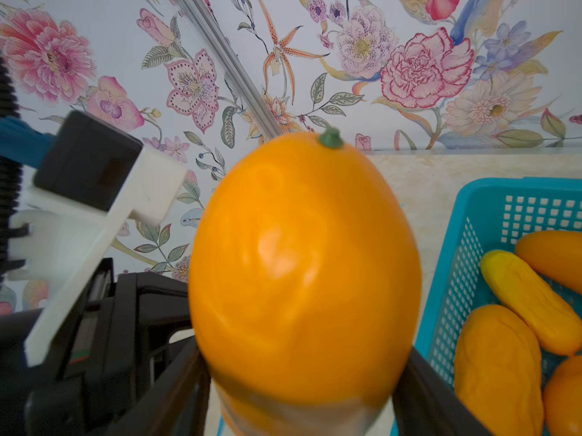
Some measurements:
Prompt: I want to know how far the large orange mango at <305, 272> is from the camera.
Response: About 5.7 centimeters.

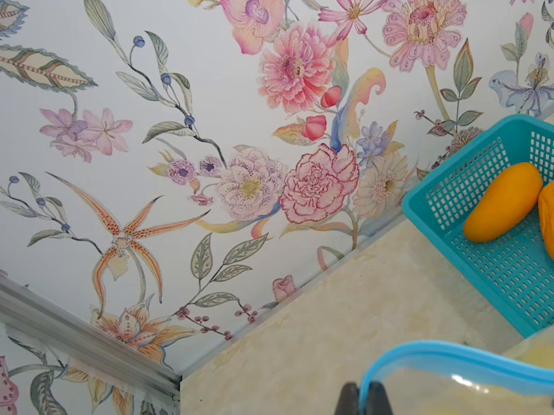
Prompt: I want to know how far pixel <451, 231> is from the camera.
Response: About 57.3 centimeters.

